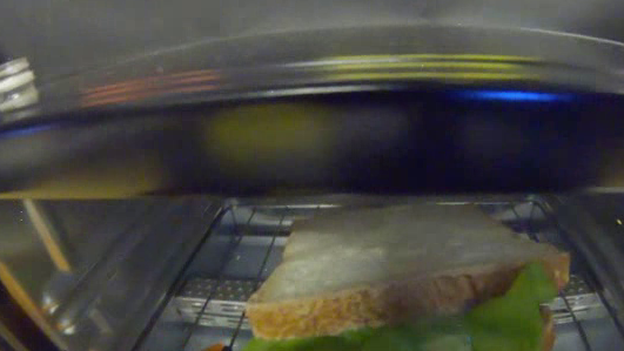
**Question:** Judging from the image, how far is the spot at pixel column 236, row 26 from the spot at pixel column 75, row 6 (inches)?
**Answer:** 12 inches

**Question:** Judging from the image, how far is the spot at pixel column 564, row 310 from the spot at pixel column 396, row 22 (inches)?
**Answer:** 18 inches

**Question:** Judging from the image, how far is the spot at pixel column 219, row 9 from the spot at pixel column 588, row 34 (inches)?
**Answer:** 22 inches

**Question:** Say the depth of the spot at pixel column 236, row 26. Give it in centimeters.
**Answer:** 50 centimeters

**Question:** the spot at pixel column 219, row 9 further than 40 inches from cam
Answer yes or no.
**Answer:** no

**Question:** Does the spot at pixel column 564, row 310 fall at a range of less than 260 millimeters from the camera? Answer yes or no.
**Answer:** yes

